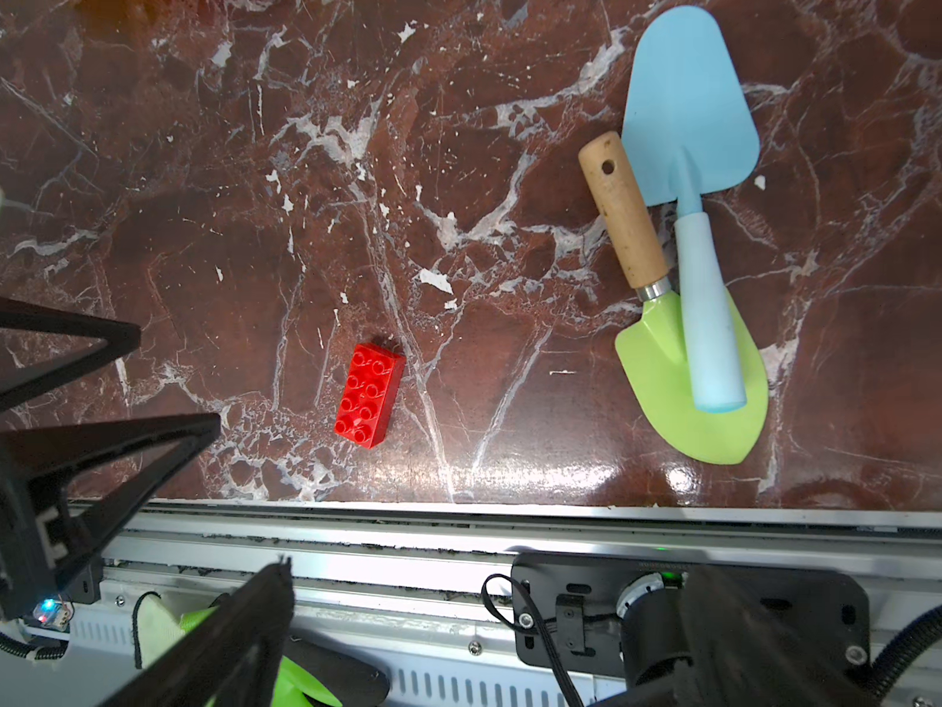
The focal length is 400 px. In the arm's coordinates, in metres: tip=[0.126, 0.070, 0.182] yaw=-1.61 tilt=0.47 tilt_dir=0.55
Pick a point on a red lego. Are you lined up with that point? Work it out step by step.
Red lego: at (376, 366)
Spot straight below the gripper: (550, 415)
Gap right in the picture: about -0.116 m
Gap up in the picture: about 0.029 m
Picture right, in the arm's axes = (cos(yaw), sin(yaw)) = (cos(-1.61), sin(-1.61)) = (-0.039, -0.999)
Picture up, in the arm's axes = (-sin(yaw), cos(yaw)) = (0.999, -0.039)
Move = gap right * picture right + gap up * picture up = -0.116 * (-0.039, -0.999) + 0.029 * (0.999, -0.039) = (0.033, 0.115) m
New position = tip + move = (0.126, 0.070) + (0.033, 0.115) = (0.159, 0.185) m
Distance to move = sqrt(0.033^2 + 0.115^2) = 0.120 m
Lined up (within 0.02 m)? 0.120 >= 0.02, so no
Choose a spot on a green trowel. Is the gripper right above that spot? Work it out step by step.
Green trowel: at (717, 438)
Spot straight below the gripper: (550, 415)
Gap right in the picture: about 0.097 m
Gap up in the picture: about -0.005 m
Picture right, in the arm's axes = (cos(yaw), sin(yaw)) = (cos(-1.61), sin(-1.61)) = (-0.039, -0.999)
Picture up, in the arm's axes = (-sin(yaw), cos(yaw)) = (0.999, -0.039)
Move = gap right * picture right + gap up * picture up = 0.097 * (-0.039, -0.999) + (-0.005) * (0.999, -0.039) = (-0.009, -0.097) m
New position = tip + move = (0.126, 0.070) + (-0.009, -0.097) = (0.117, -0.027) m
Distance to move = sqrt((-0.009)^2 + (-0.097)^2) = 0.097 m
Lined up (within 0.02 m)? 0.097 >= 0.02, so no
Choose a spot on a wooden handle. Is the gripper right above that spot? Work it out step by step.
Wooden handle: at (604, 160)
Spot straight below the gripper: (550, 415)
Gap right in the picture: about 0.030 m
Gap up in the picture: about 0.138 m
Picture right, in the arm's axes = (cos(yaw), sin(yaw)) = (cos(-1.61), sin(-1.61)) = (-0.039, -0.999)
Picture up, in the arm's axes = (-sin(yaw), cos(yaw)) = (0.999, -0.039)
Move = gap right * picture right + gap up * picture up = 0.030 * (-0.039, -0.999) + 0.138 * (0.999, -0.039) = (0.137, -0.035) m
New position = tip + move = (0.126, 0.070) + (0.137, -0.035) = (0.263, 0.035) m
Distance to move = sqrt(0.137^2 + (-0.035)^2) = 0.141 m
Lined up (within 0.02 m)? 0.141 >= 0.02, so no
